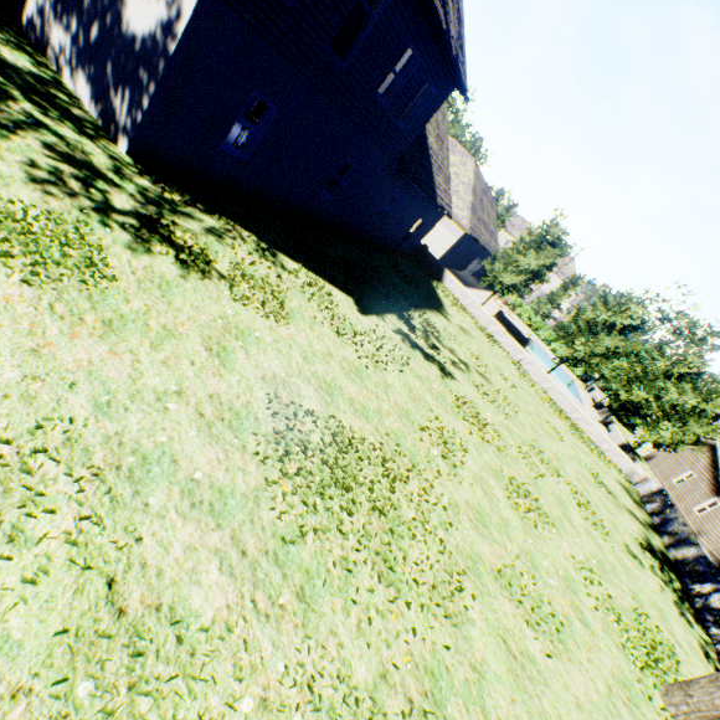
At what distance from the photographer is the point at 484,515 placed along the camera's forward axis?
27.6ft

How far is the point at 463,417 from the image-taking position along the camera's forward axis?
37.9ft

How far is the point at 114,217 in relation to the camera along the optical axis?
6.62m

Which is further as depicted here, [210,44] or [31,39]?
[31,39]

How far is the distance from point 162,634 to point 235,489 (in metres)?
1.60

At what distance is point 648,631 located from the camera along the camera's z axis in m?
10.2

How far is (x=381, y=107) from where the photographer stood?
12927mm

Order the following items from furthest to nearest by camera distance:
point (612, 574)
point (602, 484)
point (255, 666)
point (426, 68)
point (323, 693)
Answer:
point (602, 484)
point (426, 68)
point (612, 574)
point (323, 693)
point (255, 666)

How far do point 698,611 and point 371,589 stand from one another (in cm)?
1662

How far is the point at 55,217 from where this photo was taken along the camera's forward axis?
550cm

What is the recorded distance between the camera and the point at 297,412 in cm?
625

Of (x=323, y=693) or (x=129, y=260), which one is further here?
(x=129, y=260)

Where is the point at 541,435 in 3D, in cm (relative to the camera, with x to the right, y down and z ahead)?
(772, 321, 1703)

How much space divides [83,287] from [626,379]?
39330mm

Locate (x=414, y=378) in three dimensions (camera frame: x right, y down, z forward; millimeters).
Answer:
(1503, 512, 11168)

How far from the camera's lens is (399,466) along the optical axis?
7.30 metres

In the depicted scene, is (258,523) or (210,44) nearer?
(258,523)

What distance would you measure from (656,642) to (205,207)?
1526 cm

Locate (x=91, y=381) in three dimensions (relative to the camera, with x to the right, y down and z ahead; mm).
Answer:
(-2924, 239, 4257)

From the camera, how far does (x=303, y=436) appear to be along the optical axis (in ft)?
19.9

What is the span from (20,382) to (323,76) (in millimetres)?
10328

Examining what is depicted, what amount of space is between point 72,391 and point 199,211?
625cm

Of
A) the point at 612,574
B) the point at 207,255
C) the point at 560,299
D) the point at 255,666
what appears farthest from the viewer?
the point at 560,299
